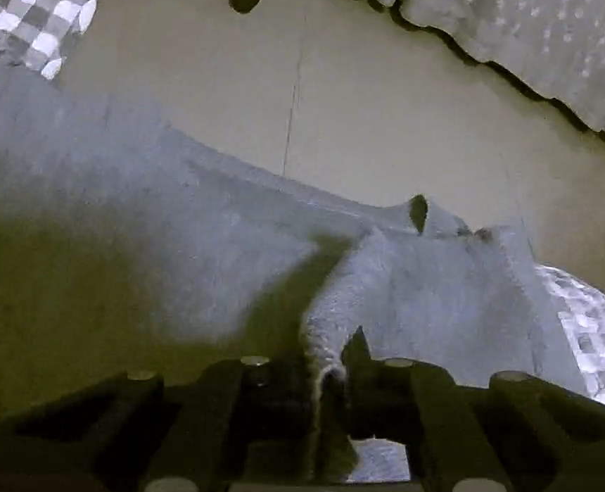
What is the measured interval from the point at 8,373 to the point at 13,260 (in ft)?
0.121

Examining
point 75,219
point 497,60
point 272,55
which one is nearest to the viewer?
point 75,219

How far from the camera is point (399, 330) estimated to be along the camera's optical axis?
0.201 metres

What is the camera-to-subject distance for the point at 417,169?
1139mm

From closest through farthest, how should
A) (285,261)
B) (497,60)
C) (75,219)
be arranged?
(75,219) < (285,261) < (497,60)

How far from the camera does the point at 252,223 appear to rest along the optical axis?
20.5 cm

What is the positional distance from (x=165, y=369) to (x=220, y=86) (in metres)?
0.911

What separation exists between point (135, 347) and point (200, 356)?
2.1 cm

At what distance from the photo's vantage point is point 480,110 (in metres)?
1.503

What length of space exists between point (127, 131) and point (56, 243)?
2.50 inches

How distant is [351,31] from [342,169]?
2.025 ft

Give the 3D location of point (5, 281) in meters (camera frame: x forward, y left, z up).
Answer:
(0.139, 0.089, -0.012)

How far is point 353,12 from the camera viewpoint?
4.950 feet

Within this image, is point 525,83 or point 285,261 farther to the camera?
point 525,83

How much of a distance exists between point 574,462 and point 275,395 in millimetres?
60

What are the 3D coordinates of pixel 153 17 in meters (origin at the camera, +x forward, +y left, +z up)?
(1.017, 0.324, 0.483)

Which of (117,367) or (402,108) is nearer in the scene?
(117,367)

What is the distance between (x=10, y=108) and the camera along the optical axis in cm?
17.0

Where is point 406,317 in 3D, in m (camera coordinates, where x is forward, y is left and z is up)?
(0.209, -0.042, -0.029)

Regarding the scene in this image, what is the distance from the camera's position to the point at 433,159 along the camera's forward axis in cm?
120.2

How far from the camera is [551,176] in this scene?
58.35 inches

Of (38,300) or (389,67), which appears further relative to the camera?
(389,67)

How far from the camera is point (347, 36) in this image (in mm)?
1383
